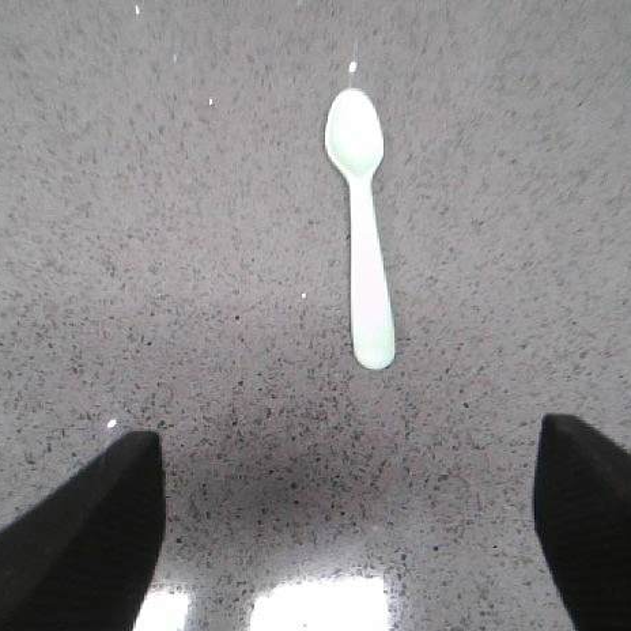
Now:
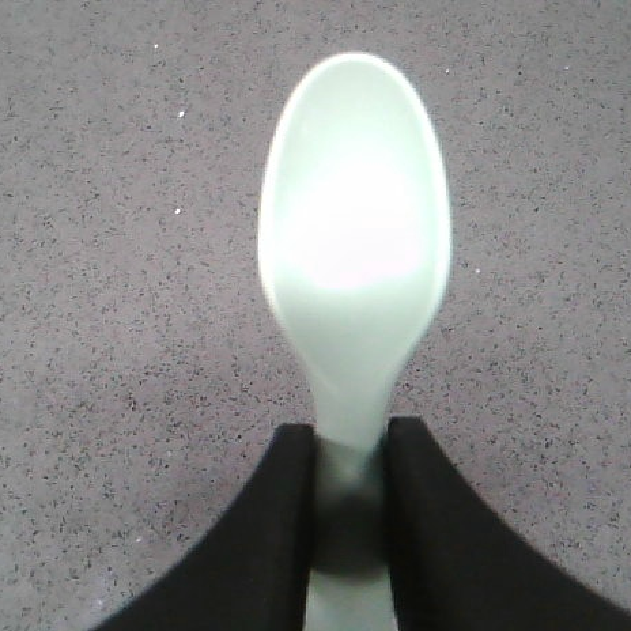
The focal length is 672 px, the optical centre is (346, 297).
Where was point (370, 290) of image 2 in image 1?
moved
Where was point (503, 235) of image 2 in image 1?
[543, 129]
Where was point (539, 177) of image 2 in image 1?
[583, 72]
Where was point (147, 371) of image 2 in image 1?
[132, 236]
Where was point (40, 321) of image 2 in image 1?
[4, 166]
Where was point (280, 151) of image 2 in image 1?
moved
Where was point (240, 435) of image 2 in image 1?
[238, 317]
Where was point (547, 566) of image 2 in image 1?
on the gripper
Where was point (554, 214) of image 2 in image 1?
[597, 112]
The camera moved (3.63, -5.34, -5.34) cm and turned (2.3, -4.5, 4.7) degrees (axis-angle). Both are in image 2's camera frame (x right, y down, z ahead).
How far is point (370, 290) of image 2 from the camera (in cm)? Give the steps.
Match in image 1: it moved, so can't triangulate
Depth ≈ 11.2 cm
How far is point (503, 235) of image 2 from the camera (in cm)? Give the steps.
Match in image 1: (543, 129)
Lens distortion: small
Corrected for the turn = (543, 129) rotated by (-2.3, 4.5, -4.7) degrees = (586, 136)
Disparity in y = 136 - 235 = -99 px
Pixels from centre = 136 - 297 = -161 px
Depth = (focal length · move down - pixels from centre · move ahead) / disparity = (672 · (-5.34) - (-161) · (-5.34)) / (-99) = (-3588.48 - 859.74) / (-99) = -4448.22 / (-99) = 44.9 cm
